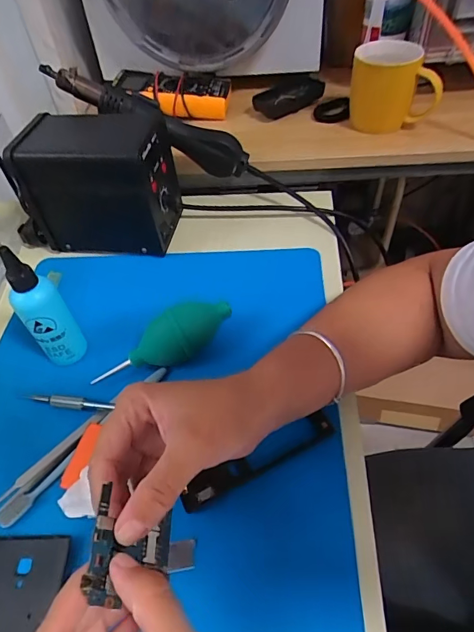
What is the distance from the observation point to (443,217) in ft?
4.11

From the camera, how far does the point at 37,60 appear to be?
0.61 metres

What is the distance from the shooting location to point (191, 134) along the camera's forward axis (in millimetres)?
519

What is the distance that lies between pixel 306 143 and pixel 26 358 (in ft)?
1.47

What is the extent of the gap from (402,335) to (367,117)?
0.37m

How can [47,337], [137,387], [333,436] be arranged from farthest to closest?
[47,337] → [333,436] → [137,387]

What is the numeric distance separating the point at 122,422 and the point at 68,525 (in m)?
0.13

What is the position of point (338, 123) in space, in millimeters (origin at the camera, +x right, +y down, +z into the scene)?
(145, -276, 615)

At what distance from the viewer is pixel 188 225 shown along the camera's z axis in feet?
1.92

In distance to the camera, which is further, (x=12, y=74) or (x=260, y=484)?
(x=12, y=74)

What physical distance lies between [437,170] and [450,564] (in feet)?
1.55

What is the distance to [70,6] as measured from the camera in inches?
24.68

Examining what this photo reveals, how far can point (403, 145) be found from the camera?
56.3 centimetres

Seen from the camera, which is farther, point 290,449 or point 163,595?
point 290,449

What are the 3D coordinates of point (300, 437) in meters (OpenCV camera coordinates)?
(0.053, 0.100, 0.356)

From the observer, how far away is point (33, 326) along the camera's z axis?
385 millimetres

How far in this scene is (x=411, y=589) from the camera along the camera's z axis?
463mm

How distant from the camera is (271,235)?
58.1 cm

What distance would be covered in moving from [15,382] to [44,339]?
0.211 ft

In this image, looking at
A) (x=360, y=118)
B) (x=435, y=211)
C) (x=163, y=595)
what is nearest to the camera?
(x=163, y=595)

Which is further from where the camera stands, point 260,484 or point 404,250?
point 404,250

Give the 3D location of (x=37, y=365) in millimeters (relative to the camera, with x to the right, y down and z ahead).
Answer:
(-199, 49, 429)

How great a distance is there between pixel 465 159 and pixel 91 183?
0.47 meters
